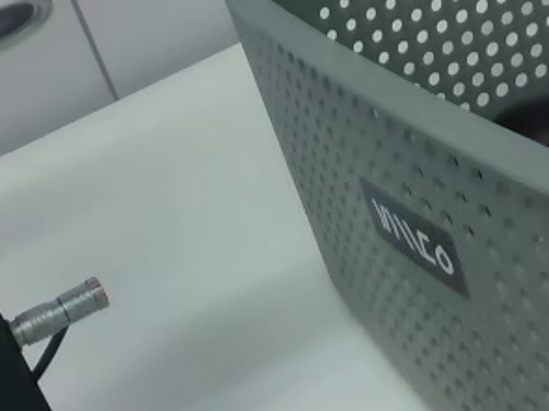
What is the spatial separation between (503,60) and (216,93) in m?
0.241

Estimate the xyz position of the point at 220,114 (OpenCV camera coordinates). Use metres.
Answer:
(-0.033, -0.055, 0.680)

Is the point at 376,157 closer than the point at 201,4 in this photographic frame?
Yes

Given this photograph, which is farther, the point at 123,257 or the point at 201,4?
the point at 201,4

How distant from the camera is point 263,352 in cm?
46.8

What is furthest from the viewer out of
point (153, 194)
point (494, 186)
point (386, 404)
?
point (153, 194)

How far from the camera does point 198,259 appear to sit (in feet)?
1.794

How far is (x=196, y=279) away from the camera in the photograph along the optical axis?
0.532m

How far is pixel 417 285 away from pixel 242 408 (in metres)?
0.129

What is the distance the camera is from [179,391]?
464 millimetres

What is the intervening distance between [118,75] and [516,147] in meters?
0.552

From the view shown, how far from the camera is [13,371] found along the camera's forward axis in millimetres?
284

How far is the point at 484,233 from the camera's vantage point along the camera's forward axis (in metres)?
0.275

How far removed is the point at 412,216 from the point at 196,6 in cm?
47.7

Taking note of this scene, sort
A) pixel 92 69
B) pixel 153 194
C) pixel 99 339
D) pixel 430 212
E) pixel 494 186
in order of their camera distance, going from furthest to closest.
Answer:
pixel 92 69
pixel 153 194
pixel 99 339
pixel 430 212
pixel 494 186

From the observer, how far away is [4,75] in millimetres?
736

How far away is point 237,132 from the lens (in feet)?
2.132

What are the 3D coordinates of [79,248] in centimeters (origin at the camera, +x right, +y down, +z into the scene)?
(-10.4, 2.3, 59.6)

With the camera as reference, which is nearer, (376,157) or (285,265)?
(376,157)

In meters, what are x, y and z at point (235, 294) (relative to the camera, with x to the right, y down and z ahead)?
(-0.018, 0.041, 0.511)

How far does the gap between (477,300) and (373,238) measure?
68 millimetres

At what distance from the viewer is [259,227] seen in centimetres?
55.3

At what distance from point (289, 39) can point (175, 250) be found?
249mm
